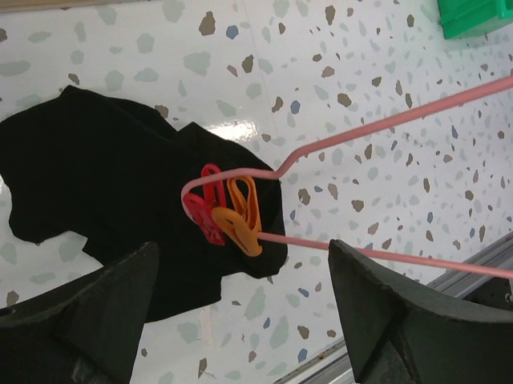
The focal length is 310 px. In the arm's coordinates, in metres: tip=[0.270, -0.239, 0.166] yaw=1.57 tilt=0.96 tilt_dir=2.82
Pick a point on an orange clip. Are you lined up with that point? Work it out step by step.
Orange clip: pixel (239, 222)
Where the gripper would land if lowered vertically: (184, 229)
Gap right in the image ≈ 0.007 m
Gap up in the image ≈ 0.010 m
Image right, in the arm's axes = (cos(yaw), sin(yaw)) = (cos(1.57), sin(1.57)) = (0.001, 1.000)
Image up, in the arm's axes = (-sin(yaw), cos(yaw)) = (-1.000, 0.001)
Move = gap right × image right + gap up × image up = 0.007 × (0.001, 1.000) + 0.010 × (-1.000, 0.001) = (-0.010, 0.007) m
New position = tip + move = (0.270, -0.239) + (-0.010, 0.007) = (0.260, -0.232) m
Distance to move = √((-0.010)² + 0.007²) = 0.012 m
Lined up (within 0.02 m)? 0.012 < 0.02, so yes
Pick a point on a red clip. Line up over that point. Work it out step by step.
Red clip: pixel (200, 207)
Where the gripper would land if lowered vertically: (184, 229)
Gap right in the image ≈ -0.010 m, after correcting for the viewing angle (in raw pixels, the point is right of the landing spot)
Gap up in the image ≈ 0.019 m
Image right, in the arm's axes = (cos(yaw), sin(yaw)) = (cos(1.57), sin(1.57)) = (0.001, 1.000)
Image up, in the arm's axes = (-sin(yaw), cos(yaw)) = (-1.000, 0.001)
Move = gap right × image right + gap up × image up = -0.010 × (0.001, 1.000) + 0.019 × (-1.000, 0.001) = (-0.019, -0.010) m
New position = tip + move = (0.270, -0.239) + (-0.019, -0.010) = (0.251, -0.249) m
Distance to move = √((-0.019)² + (-0.010)²) = 0.021 m
Lined up before the move (within 0.02 m)? 0.021 ≥ 0.02, so no
